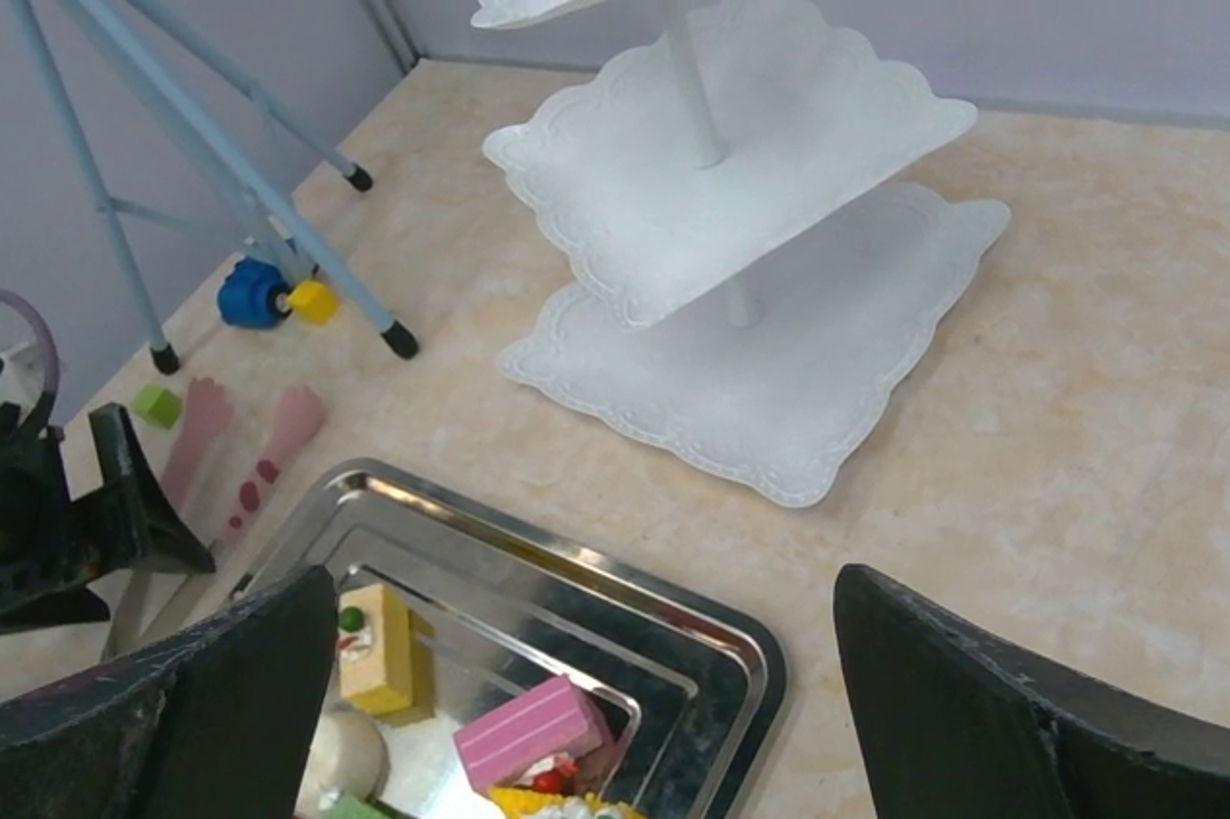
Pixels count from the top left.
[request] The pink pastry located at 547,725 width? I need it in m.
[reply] I'd say 0.032 m.
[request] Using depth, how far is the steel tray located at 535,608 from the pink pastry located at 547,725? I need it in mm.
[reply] I'd say 84 mm.
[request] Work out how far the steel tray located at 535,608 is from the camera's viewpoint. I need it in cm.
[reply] Approximately 47.7 cm.
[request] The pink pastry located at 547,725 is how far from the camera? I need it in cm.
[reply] Looks like 40.7 cm.
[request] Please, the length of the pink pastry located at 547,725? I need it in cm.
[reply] I make the pink pastry located at 547,725 about 6.9 cm.
